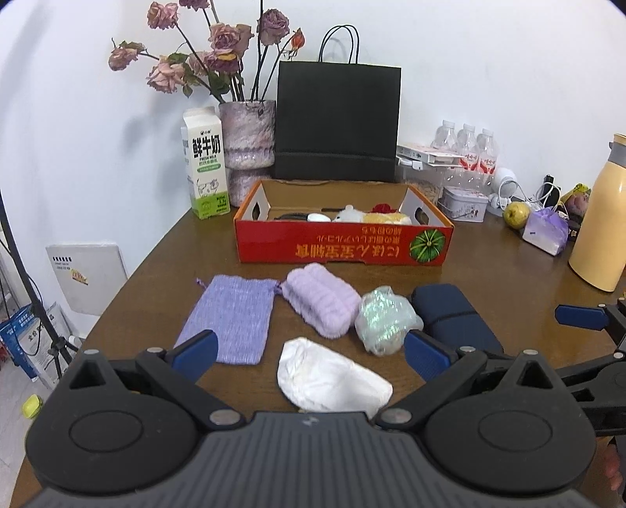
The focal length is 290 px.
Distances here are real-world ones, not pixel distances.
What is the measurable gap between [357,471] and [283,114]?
59.6cm

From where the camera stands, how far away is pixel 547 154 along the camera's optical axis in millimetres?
630

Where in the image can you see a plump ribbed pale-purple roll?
[321, 299]

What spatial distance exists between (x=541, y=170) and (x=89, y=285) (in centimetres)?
160.6

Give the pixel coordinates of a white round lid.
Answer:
(318, 217)

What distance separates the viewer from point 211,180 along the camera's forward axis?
556 mm

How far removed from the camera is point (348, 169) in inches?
23.02

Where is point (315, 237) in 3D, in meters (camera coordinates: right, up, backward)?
(0.006, 0.032, -0.406)

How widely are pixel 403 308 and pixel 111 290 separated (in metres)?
1.02

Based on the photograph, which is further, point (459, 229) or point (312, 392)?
point (459, 229)

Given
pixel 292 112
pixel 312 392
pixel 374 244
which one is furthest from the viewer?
pixel 292 112

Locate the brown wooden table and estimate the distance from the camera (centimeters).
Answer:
(489, 270), 43.0 centimeters

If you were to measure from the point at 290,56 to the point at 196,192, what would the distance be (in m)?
0.32

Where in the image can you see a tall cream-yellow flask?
[601, 223]

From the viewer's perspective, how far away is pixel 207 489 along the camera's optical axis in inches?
1.43

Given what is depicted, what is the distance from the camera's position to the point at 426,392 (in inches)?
2.71

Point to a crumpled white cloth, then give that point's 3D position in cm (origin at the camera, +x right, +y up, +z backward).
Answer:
[331, 377], at (1.7, -10.0, -23.5)

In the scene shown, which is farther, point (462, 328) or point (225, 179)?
point (225, 179)

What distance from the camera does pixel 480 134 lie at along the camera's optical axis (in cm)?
62.3

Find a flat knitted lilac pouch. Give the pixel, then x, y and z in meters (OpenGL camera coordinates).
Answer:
[231,319], at (-0.091, -0.067, -0.322)

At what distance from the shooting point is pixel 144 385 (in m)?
0.08

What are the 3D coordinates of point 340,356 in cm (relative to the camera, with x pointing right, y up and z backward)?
(2.8, -9.1, -26.4)

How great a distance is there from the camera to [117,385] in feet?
0.21
